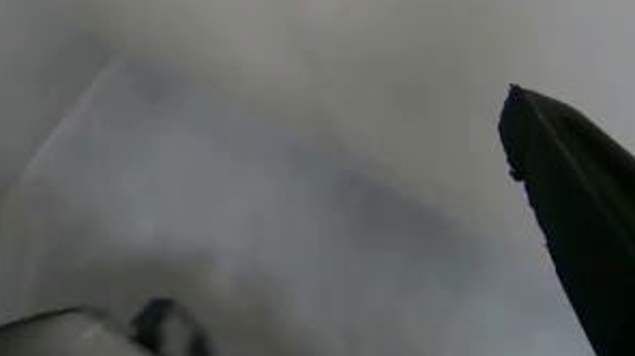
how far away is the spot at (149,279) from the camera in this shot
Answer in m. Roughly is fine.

0.97 m

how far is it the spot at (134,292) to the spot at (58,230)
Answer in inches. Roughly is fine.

6 in

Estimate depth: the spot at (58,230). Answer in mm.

1018 mm

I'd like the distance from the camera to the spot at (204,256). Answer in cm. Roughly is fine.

96 cm

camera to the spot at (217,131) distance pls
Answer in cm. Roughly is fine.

102 cm

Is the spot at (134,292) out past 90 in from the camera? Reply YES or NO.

NO

